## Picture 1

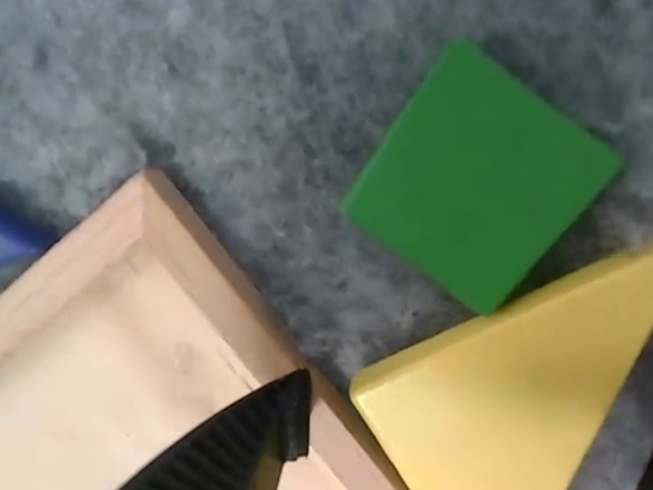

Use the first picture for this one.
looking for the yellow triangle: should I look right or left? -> right
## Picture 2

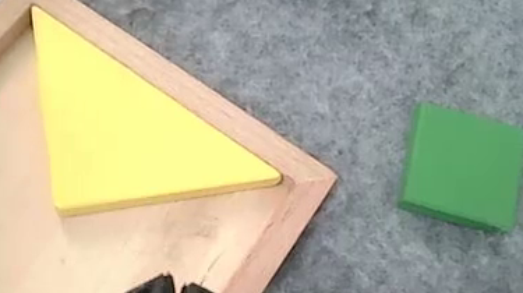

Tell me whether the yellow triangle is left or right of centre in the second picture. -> left
